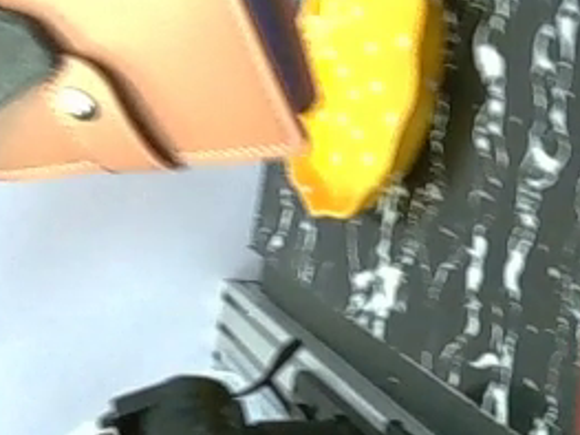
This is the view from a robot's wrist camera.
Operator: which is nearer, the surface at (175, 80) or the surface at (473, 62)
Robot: surface at (175, 80)
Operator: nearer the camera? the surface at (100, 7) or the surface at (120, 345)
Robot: surface at (100, 7)
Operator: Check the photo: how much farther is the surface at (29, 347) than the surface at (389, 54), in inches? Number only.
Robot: 10.7
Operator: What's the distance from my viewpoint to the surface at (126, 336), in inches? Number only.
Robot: 31.2
